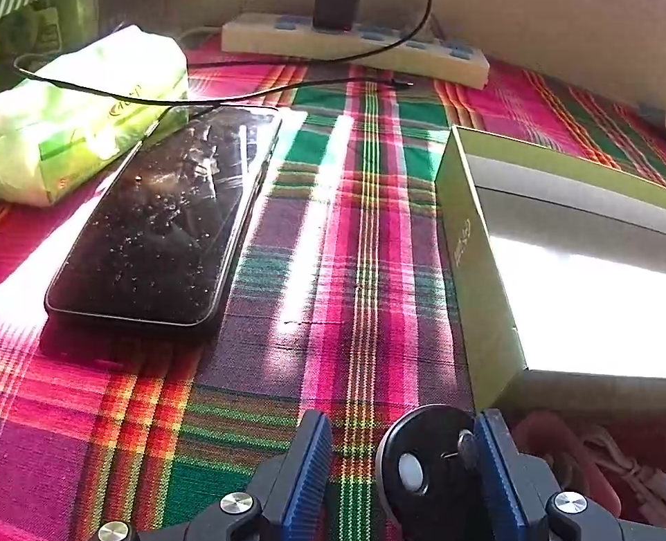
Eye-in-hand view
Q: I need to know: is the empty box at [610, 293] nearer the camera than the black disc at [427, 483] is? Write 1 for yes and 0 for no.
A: 0
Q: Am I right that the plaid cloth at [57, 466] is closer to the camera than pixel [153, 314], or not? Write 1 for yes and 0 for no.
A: 1
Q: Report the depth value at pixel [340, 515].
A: roughly 0.109m
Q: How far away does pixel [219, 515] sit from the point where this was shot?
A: roughly 0.071m
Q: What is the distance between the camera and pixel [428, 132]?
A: roughly 0.275m
